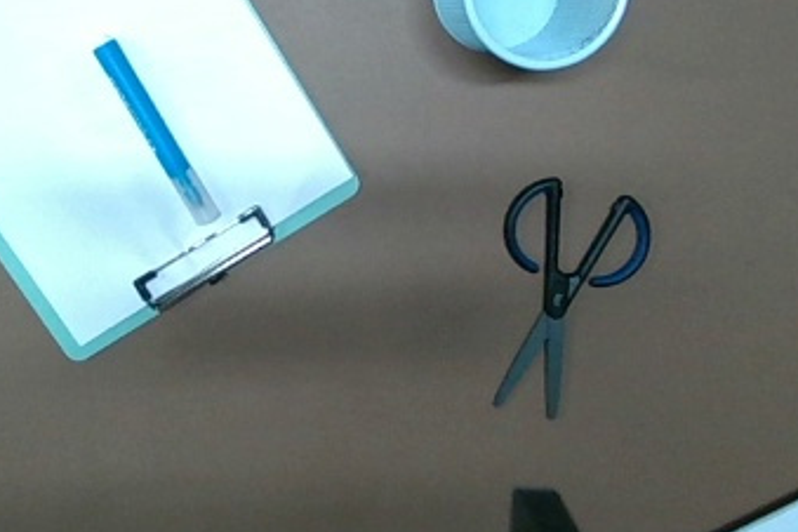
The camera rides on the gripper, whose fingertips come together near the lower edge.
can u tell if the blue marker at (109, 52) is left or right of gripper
left

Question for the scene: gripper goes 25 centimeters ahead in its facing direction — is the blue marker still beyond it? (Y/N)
Y

